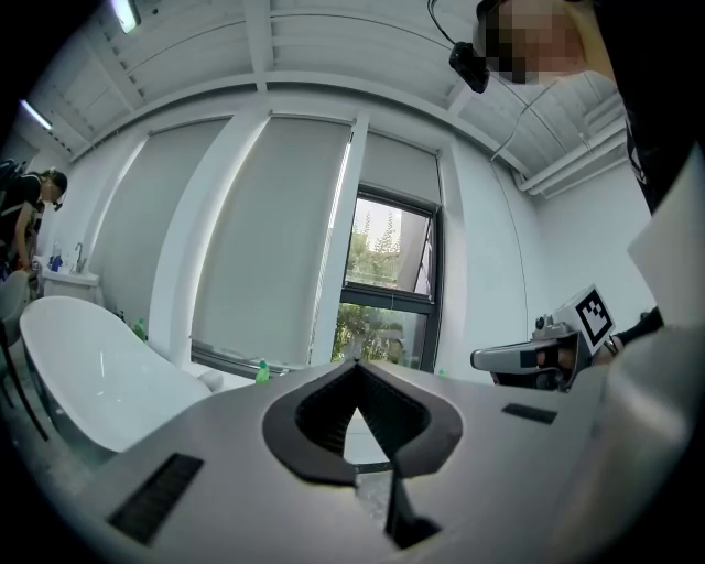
- Guess how far the green bottle at pixel <261, 372> is from the lens.
A. 47.5 centimetres B. 67.7 centimetres
- B. 67.7 centimetres
- How far away does the spot at <405, 297> sit from the point where this was shot?
A. 59.5 centimetres B. 108.2 centimetres C. 32.7 centimetres D. 18.0 centimetres
- B. 108.2 centimetres
- I want to know how far the spot at <444, 299> is from the camera.
A. 175.4 centimetres B. 107.0 centimetres C. 39.8 centimetres D. 65.3 centimetres
- B. 107.0 centimetres
- At what distance from the camera does the spot at <366, 148> appear?
A. 34.5 centimetres B. 209.2 centimetres C. 62.9 centimetres D. 114.7 centimetres
- D. 114.7 centimetres
- does the spot at <419, 199> exceed 56 centimetres in distance from the camera
A. No B. Yes
- B. Yes
- Along the viewing direction, how far away is the spot at <459, 225>?
A. 176.4 centimetres B. 100.5 centimetres
- B. 100.5 centimetres
- Q: distance between the spot at <459, 225> and the spot at <444, 299>?
A. 52.6 centimetres B. 118.4 centimetres C. 35.1 centimetres D. 78.9 centimetres
- A. 52.6 centimetres
